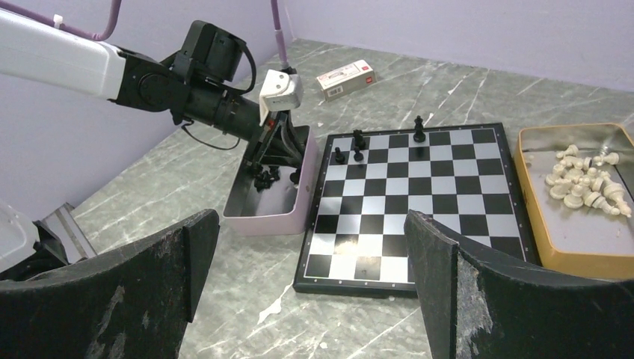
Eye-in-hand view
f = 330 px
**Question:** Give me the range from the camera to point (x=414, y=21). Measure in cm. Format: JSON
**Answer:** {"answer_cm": 66.9}

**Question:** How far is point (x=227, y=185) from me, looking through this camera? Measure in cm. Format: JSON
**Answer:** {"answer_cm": 58.7}

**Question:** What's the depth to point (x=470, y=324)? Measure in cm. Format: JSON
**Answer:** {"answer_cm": 8.3}

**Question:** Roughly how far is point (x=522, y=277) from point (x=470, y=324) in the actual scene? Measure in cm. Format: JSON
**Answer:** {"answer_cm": 2.2}

